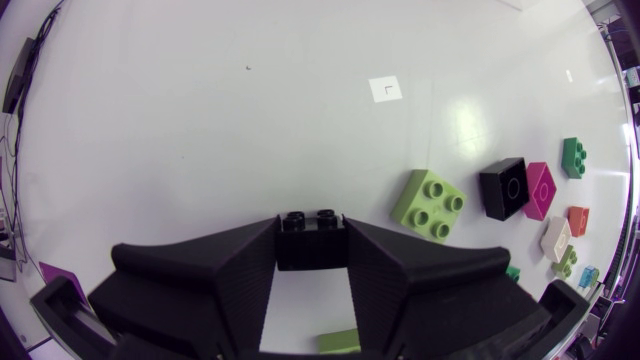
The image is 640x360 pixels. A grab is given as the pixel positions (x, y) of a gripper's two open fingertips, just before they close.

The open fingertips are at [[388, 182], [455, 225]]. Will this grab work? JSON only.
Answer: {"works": true}

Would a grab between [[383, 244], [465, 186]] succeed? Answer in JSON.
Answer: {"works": true}

